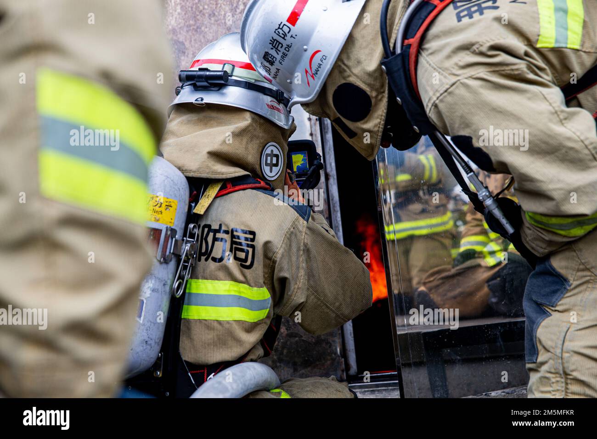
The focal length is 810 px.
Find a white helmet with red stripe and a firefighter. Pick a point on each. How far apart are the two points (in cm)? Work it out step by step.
White helmet with red stripe: pixel (231, 82), depth ≈ 196.1 cm
Firefighter: pixel (253, 227), depth ≈ 184.0 cm
Gap across the image ≈ 35.3 cm
Depth gap = 196.1 - 184.0 = 12.1 cm
Distance = √(gap across the image² + depth gap²) = √(35.3² + 12.1²) = 37.3 cm
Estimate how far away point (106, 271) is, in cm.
102.6
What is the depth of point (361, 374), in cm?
243.8
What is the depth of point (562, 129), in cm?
145.1
